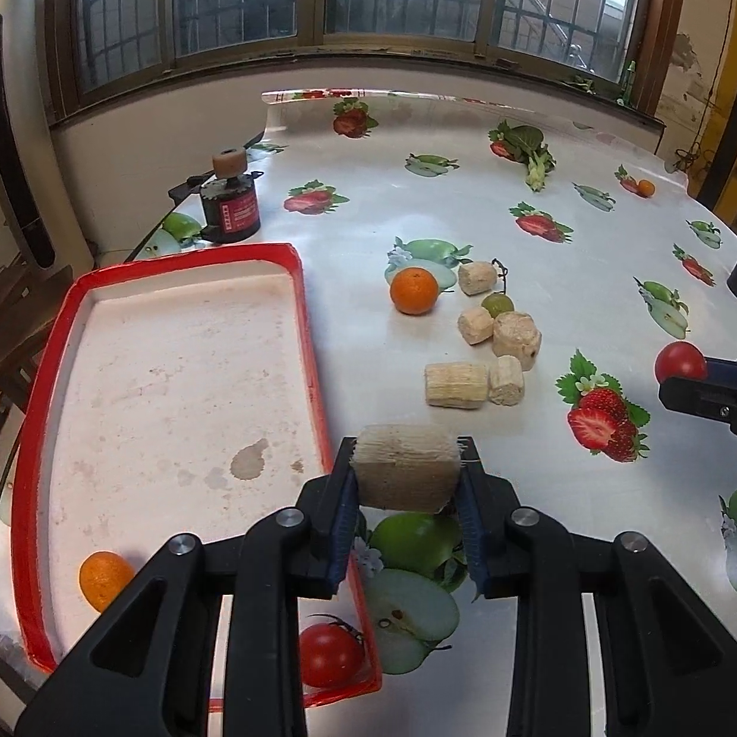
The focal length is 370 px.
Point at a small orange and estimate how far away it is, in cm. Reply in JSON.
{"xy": [416, 290], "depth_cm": 26.3}
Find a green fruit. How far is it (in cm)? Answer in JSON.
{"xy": [419, 542], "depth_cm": 17.4}
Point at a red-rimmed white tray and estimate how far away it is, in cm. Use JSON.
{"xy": [175, 410], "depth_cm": 19.8}
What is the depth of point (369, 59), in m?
0.966
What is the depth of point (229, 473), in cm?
18.1
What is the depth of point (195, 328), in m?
0.241
